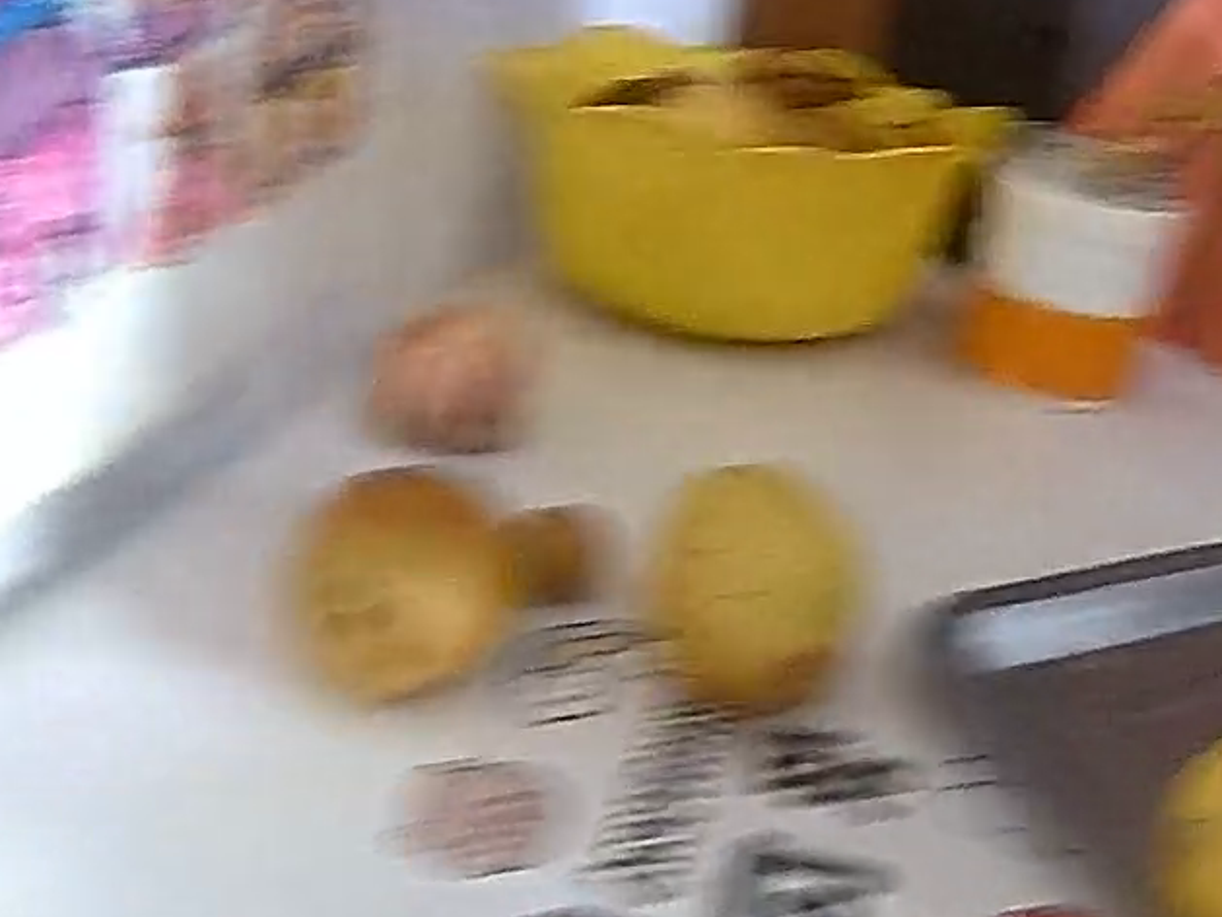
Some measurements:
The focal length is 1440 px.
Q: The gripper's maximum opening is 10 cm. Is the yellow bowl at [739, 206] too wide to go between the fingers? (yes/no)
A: yes
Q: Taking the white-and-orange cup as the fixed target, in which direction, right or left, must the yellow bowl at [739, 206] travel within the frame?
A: right
